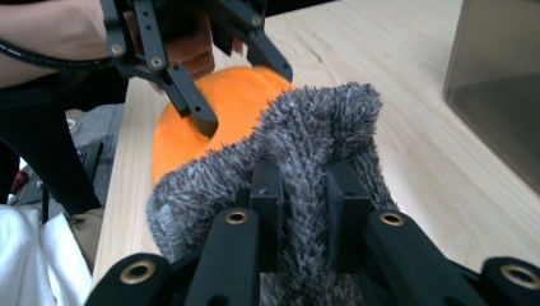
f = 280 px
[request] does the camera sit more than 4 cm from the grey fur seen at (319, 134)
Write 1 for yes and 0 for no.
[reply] 1
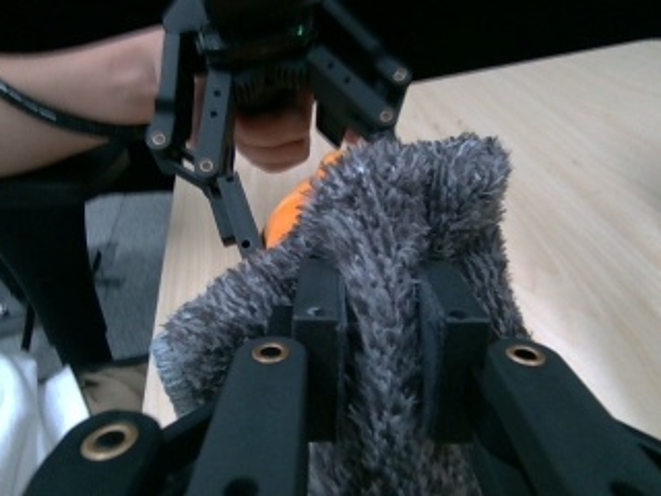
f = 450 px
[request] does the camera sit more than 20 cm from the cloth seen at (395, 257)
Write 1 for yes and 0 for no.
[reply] 0
